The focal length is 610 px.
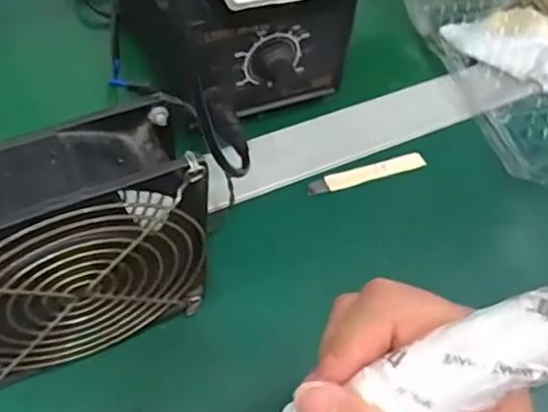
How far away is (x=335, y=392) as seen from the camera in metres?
0.177

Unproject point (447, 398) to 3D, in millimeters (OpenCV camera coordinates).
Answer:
(47, 52, 167)

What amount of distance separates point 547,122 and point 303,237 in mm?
176

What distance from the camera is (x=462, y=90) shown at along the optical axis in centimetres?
42.6

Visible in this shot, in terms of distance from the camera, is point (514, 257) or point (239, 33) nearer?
point (239, 33)

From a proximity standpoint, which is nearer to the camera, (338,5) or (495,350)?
(495,350)

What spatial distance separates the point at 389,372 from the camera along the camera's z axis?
0.177 meters

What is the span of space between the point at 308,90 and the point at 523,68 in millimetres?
150

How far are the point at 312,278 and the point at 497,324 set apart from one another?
0.212m

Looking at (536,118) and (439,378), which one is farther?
(536,118)

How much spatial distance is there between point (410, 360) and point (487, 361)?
22 millimetres

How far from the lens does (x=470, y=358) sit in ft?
0.538

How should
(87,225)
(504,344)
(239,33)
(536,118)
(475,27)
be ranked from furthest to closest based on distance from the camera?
(475,27)
(536,118)
(239,33)
(87,225)
(504,344)

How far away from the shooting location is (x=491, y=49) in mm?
440

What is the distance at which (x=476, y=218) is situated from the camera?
41.0 centimetres

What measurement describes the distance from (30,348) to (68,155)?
9.6 cm

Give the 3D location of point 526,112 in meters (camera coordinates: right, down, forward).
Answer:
(0.168, -0.062, 0.405)

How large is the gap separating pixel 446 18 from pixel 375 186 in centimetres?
16.7

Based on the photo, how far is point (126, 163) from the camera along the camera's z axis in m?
0.238

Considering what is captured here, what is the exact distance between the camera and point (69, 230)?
0.732 feet

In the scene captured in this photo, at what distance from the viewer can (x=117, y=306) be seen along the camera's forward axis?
0.902 feet

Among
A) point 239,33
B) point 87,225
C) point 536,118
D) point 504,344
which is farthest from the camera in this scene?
point 536,118

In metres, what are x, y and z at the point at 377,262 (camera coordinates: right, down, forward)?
(0.067, 0.036, 0.397)
